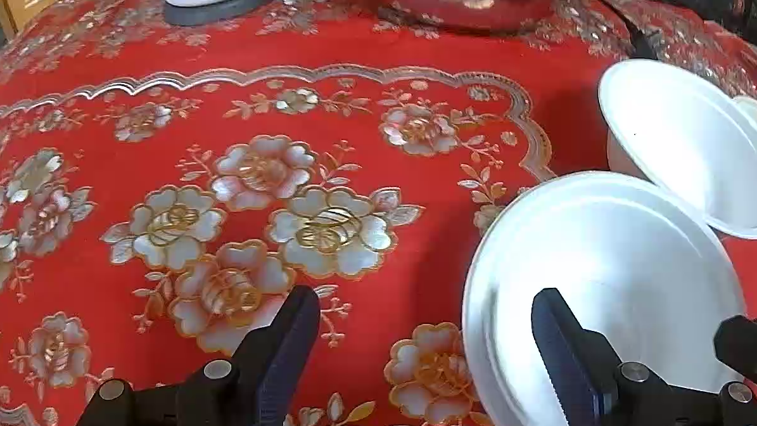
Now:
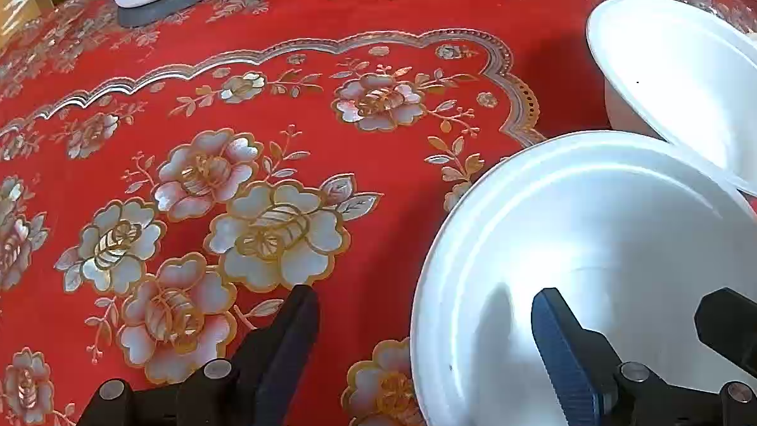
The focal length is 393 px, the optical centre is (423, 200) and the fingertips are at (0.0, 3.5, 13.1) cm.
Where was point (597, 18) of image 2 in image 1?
[608, 79]
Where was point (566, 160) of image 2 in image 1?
[579, 192]
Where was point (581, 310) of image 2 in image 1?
[582, 313]
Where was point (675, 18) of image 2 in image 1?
[674, 81]
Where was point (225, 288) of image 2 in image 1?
[285, 272]
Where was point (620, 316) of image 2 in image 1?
[612, 323]
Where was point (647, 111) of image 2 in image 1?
[641, 160]
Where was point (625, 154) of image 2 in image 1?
[626, 192]
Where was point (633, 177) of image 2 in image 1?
[631, 212]
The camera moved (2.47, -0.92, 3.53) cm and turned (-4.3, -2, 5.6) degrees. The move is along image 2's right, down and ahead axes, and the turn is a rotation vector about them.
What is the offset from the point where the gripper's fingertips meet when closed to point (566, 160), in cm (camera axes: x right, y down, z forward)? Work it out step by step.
In image 1: (579, 192)
Lens distortion: too large to triangulate
Estimated depth ~ 11.9 cm
Right of the camera ~ 4.5 cm
Down from the camera ~ -1.3 cm
Offset = (right, down, depth) - fingertips = (4.5, -1.3, 11.9) - (0.0, 3.5, 13.1) = (4.5, -4.8, -1.2) cm
Between the fingers? no
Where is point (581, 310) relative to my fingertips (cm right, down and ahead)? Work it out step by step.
In image 1: (582, 313)
Lens distortion: large, but it mostly cancels out here
Corrected for the turn = (582, 313) rotated by (4.3, 2, -5.6) degrees = (604, 267)
Disparity in y = 267 - 310 = -43 px
Pixels from centre = 267 - 200 = 67 px
Depth = (focal length * move down - pixels from centre * move ahead) / disparity = (393 * (-0.92) - 67 * 3.53) / (-43) = (-361.56 - 236.51) / (-43) = -598.07 / (-43) = 13.9 cm
Right of the camera ~ 6.1 cm
Down from the camera ~ 4.3 cm
Offset = (right, down, depth) - fingertips = (6.1, 4.3, 13.9) - (0.0, 3.5, 13.1) = (6.1, 0.8, 0.8) cm
Between the fingers? no
